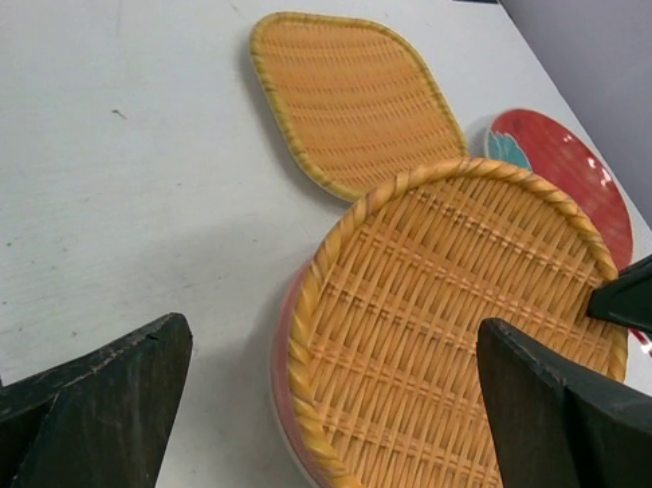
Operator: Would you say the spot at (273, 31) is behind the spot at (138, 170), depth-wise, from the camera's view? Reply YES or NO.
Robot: YES
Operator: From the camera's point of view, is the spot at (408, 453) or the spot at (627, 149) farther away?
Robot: It would be the spot at (627, 149).
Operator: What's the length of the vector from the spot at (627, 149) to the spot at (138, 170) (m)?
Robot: About 0.658 m apart.
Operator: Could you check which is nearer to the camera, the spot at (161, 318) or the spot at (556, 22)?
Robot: That's the spot at (161, 318).
